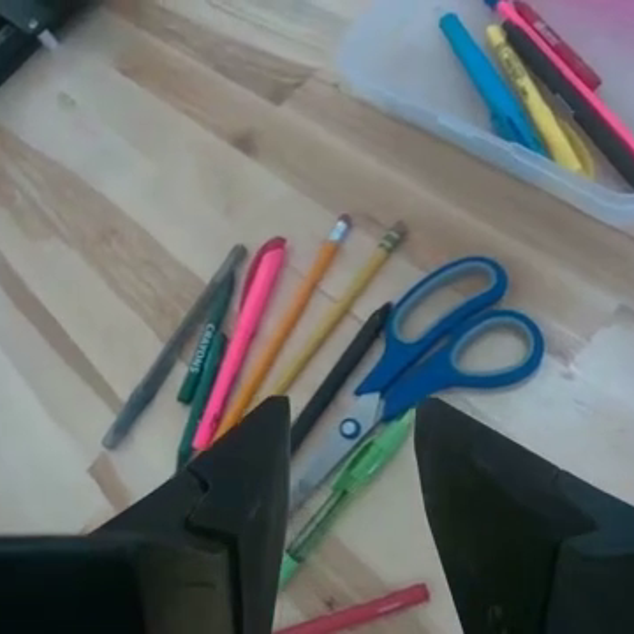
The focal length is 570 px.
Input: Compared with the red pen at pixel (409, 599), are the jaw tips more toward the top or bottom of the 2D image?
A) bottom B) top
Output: B)
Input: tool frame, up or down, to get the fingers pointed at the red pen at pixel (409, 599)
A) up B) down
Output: B)
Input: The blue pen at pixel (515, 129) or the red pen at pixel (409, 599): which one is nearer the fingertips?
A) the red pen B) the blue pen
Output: A)
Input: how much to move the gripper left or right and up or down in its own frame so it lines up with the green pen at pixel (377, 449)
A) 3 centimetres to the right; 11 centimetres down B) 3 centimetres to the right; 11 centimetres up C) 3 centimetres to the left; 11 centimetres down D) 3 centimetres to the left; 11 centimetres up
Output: A)
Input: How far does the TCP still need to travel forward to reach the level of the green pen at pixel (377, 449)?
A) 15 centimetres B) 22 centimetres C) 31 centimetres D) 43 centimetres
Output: A)
